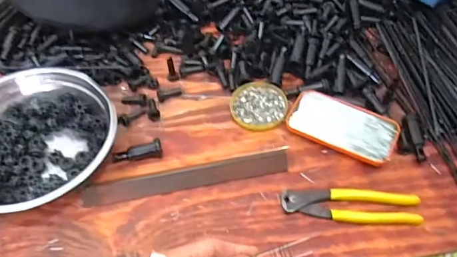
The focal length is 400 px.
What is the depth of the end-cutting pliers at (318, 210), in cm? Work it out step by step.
Edge pixels: (280, 202), (419, 214)
True size across the view ≈ 17.1 cm
Size in pixels = sqrt((419 - 280)^2 + (214 - 202)^2) = 140 px
Depth = focal length * true size / size in pixels = 400 * 17.1 / 140 = 48.9 cm
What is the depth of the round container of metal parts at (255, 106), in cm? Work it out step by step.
Edge pixels: (229, 105), (288, 105)
True size across the view ≈ 8.9 cm
Size in pixels = 288 - 229 = 59 px
Depth = focal length * true size / size in pixels = 400 * 8.9 / 59 = 60.3 cm
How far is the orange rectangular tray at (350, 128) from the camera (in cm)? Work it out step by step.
Edge pixels: (291, 107), (394, 147)
True size across the view ≈ 15.4 cm
Size in pixels = sqrt((394 - 291)^2 + (147 - 107)^2) = 110 px
Depth = focal length * true size / size in pixels = 400 * 15.4 / 110 = 56.0 cm
